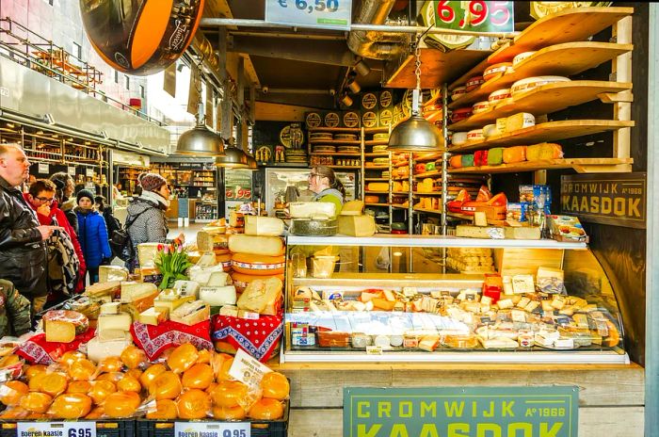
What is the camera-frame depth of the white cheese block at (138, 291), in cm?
243.9
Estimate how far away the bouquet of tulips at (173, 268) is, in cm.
270.9
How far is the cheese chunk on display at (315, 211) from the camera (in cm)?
279.9
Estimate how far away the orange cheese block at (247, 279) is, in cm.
274.6
